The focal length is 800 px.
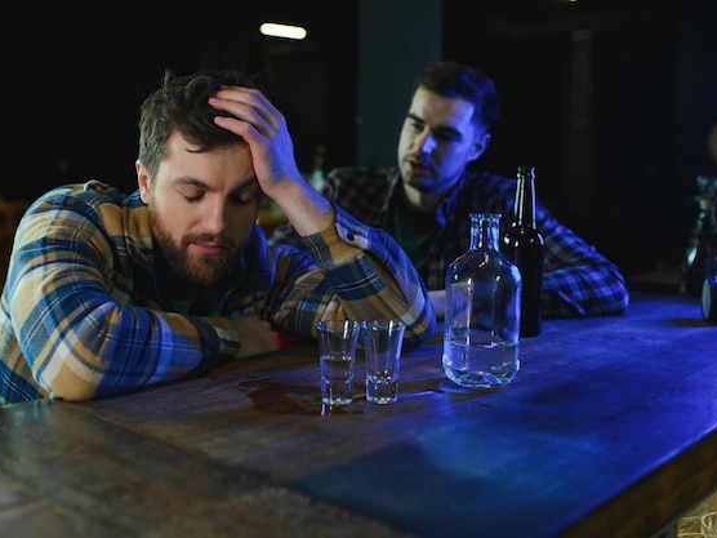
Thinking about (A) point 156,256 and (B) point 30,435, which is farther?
(A) point 156,256

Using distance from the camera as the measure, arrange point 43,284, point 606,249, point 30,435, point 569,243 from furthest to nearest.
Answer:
1. point 606,249
2. point 569,243
3. point 43,284
4. point 30,435

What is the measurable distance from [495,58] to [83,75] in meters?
4.55

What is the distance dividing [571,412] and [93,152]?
7.37 m

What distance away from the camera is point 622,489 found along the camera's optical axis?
89 cm

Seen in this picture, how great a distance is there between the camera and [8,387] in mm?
1395

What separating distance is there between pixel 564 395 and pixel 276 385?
46 centimetres

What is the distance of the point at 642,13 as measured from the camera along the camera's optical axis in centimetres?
454

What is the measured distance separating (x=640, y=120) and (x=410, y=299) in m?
3.43

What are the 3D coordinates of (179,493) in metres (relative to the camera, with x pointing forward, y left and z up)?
(0.84, 0.19, -0.24)

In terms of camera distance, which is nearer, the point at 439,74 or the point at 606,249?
the point at 439,74

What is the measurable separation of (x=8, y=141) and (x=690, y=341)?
716 centimetres

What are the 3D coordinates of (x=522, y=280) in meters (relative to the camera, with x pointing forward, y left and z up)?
(1.77, -0.36, -0.03)

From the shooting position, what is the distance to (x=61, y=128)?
765 centimetres

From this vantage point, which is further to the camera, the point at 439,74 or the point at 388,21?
the point at 388,21

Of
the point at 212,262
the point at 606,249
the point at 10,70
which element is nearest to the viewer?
the point at 212,262

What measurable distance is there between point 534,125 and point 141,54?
469cm

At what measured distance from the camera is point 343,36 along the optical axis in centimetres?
629

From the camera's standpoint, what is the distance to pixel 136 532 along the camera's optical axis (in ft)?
2.44

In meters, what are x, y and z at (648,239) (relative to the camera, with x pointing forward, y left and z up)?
(4.60, -1.64, 0.17)

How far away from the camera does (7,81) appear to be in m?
7.44

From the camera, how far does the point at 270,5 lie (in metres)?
7.57

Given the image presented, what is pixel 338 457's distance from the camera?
0.97m
